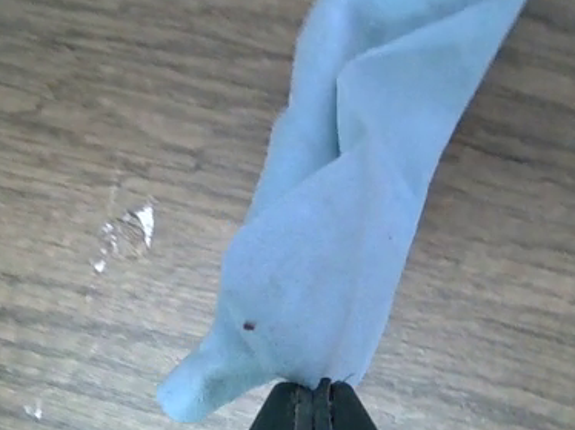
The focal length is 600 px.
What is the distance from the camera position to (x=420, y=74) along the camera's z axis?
5.39 inches

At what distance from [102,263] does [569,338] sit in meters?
0.123

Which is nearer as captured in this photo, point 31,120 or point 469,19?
point 469,19

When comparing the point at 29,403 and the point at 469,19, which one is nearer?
the point at 469,19

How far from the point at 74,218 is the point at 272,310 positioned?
0.278 ft

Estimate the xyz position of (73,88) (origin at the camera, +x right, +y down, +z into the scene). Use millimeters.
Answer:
(-56, -33, 156)

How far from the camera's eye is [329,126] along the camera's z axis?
0.138 m

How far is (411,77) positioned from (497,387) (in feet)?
0.271

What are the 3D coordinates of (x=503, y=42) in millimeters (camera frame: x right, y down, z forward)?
(52, -42, 142)

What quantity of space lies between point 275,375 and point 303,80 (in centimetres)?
7.4

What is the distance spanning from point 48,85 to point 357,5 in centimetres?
8.2

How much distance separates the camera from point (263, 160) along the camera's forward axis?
15.3cm

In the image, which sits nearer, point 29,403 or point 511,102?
point 511,102

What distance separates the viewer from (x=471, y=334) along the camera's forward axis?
6.03 inches

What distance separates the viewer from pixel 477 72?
140 mm

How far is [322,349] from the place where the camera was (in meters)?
0.096

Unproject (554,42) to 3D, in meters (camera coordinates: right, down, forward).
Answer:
(0.064, -0.041, 0.141)

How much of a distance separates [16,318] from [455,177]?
125 millimetres

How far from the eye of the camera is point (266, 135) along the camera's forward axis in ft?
0.499

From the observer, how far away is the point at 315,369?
0.096 metres

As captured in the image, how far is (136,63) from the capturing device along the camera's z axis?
153 millimetres
